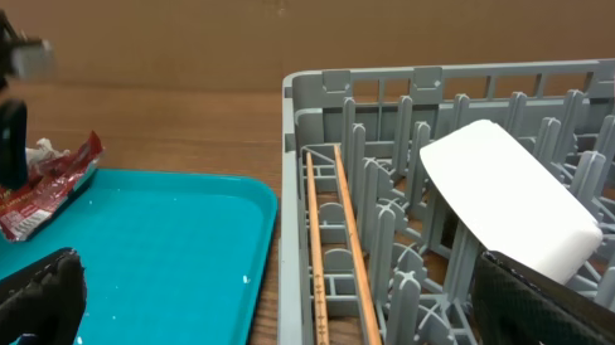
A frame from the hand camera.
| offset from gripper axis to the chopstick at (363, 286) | 0.054 metres to the right / 0.132 metres down. |
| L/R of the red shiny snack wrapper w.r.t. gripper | Left. |
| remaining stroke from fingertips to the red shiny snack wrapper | 0.228 metres. |
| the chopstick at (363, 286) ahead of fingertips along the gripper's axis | 0.122 metres. |
